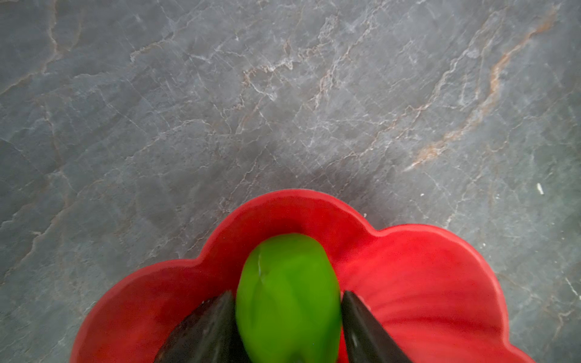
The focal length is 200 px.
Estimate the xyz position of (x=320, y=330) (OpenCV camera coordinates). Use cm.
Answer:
(1.2, 5.3, 7.8)

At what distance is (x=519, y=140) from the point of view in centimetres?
16.1

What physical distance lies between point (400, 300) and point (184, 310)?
0.444 feet

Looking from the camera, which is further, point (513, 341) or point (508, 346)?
point (513, 341)

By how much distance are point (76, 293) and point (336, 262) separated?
17.8cm

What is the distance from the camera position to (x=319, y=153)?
0.495 ft

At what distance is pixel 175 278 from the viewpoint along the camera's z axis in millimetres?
98

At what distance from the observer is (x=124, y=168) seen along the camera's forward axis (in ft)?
0.466

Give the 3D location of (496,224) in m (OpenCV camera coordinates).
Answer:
(0.163, 0.029, 0.159)

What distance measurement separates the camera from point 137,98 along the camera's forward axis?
14.3cm

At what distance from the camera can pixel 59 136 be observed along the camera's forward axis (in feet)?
0.458

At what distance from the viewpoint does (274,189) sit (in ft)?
0.486

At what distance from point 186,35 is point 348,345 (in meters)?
0.200

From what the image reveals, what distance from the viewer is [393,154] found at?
15.4 cm

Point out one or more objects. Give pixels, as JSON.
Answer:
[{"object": "lime", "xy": [283, 273]}]

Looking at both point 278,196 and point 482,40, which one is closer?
point 278,196
